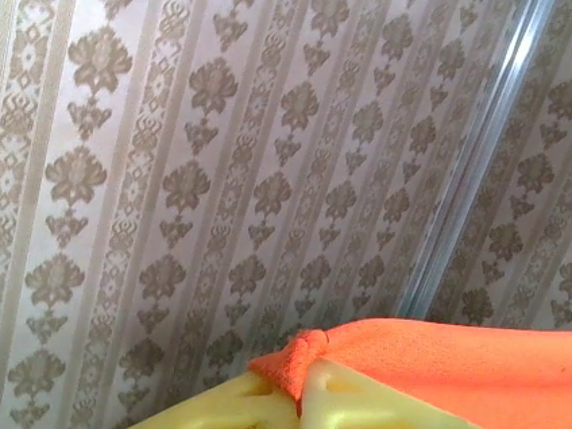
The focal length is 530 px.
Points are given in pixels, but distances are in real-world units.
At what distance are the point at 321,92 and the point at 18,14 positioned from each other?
0.397 metres

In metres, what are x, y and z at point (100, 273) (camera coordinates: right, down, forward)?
(-0.234, 0.074, 0.667)

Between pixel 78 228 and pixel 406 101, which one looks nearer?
pixel 78 228

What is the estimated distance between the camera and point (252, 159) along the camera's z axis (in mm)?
729

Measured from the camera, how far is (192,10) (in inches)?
23.29

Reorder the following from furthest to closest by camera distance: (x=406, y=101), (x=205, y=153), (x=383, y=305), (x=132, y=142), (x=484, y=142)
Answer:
(x=383, y=305), (x=484, y=142), (x=406, y=101), (x=205, y=153), (x=132, y=142)

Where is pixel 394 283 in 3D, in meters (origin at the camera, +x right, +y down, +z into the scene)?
(0.217, 0.138, 1.051)

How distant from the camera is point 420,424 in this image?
6.9 cm

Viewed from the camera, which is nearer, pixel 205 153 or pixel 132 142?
pixel 132 142

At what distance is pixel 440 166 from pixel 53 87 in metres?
0.686

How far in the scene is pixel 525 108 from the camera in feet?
3.061

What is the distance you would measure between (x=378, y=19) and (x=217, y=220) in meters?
0.370

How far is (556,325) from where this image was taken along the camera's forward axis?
87.7cm

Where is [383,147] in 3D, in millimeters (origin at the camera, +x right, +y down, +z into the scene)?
(162, -111, 868)

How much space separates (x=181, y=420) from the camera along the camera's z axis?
0.072m

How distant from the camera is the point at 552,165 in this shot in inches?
35.12

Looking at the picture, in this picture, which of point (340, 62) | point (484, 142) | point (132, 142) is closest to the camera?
point (132, 142)

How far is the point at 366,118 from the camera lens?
0.817 m

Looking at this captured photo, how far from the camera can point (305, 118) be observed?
2.461ft

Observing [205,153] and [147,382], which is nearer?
[205,153]

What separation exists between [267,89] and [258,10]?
0.103m

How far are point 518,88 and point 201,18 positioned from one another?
2.039 feet

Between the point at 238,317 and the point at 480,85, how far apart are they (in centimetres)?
59.6
